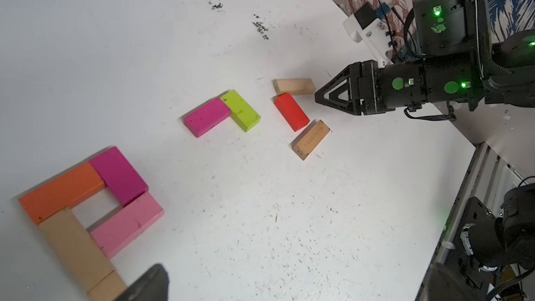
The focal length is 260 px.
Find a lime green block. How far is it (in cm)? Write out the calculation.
Pixel: (241, 110)
Endpoints: (224, 93), (254, 126)
Size in pixels = √((254 - 224)² + (126 - 93)²) = 45 px
Real size ≈ 6.6 cm
Depth = focal length · real size / size in pixels = 260 · 6.6 / 45 = 38.1 cm
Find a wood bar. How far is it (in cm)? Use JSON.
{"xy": [75, 247], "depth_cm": 24.3}
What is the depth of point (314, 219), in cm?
36.8
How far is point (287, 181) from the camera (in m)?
0.38
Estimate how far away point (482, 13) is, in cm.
26.5
